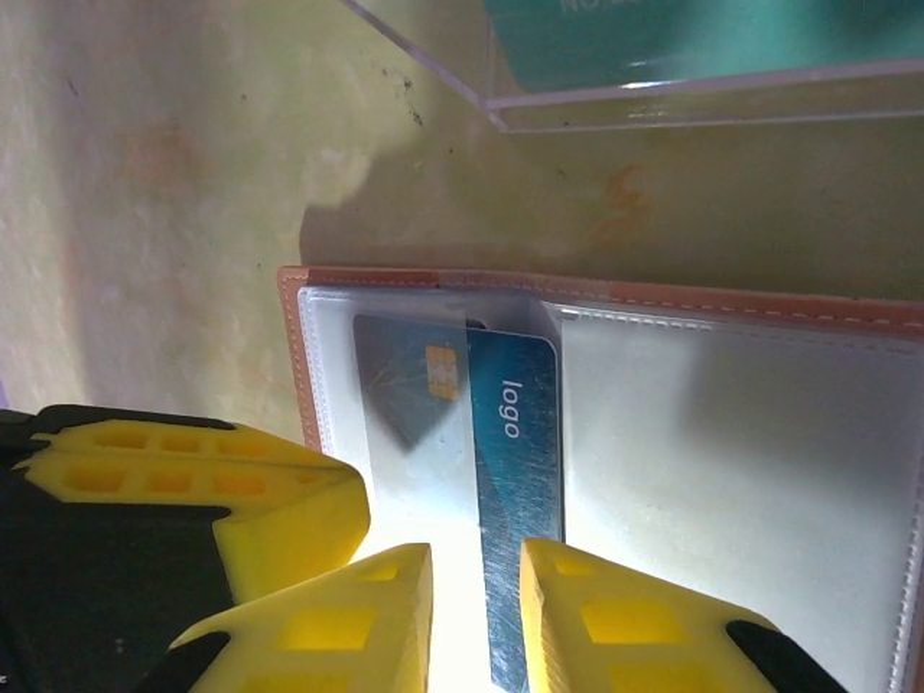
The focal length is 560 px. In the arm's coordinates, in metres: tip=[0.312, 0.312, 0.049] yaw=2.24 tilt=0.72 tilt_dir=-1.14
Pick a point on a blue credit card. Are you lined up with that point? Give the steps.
Blue credit card: at (513, 477)
Spot straight below the gripper: (545, 513)
Gap right in the image ≈ -0.007 m
Gap up in the image ≈ 0.006 m
Image right, in the arm's axes = (cos(yaw), sin(yaw)) = (cos(2.24), sin(2.24)) = (-0.620, 0.784)
Image up, in the arm's axes = (-sin(yaw), cos(yaw)) = (-0.784, -0.620)
Move = gap right × image right + gap up × image up = -0.007 × (-0.620, 0.784) + 0.006 × (-0.784, -0.620) = (0.000, -0.009) m
Goal = tip + move = (0.312, 0.312) + (0.000, -0.009) = (0.312, 0.303) m
Distance to move = √(0.000² + (-0.009)²) = 0.009 m
Lined up (within 0.02 m)? 0.009 < 0.02, so yes
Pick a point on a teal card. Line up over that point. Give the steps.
Teal card: at (635, 36)
Spot straight below the gripper: (545, 513)
Gap right in the image ≈ 0.010 m
Gap up in the image ≈ 0.082 m
Image right, in the arm's axes = (cos(yaw), sin(yaw)) = (cos(2.24), sin(2.24)) = (-0.620, 0.784)
Image up, in the arm's axes = (-sin(yaw), cos(yaw)) = (-0.784, -0.620)
Move = gap right × image right + gap up × image up = 0.010 × (-0.620, 0.784) + 0.082 × (-0.784, -0.620) = (-0.070, -0.043) m
Goal = tip + move = (0.312, 0.312) + (-0.070, -0.043) = (0.242, 0.269) m
Distance to move = √((-0.070)² + (-0.043)²) = 0.082 m
Lined up already (within 0.02 m)? 0.082 ≥ 0.02, so no
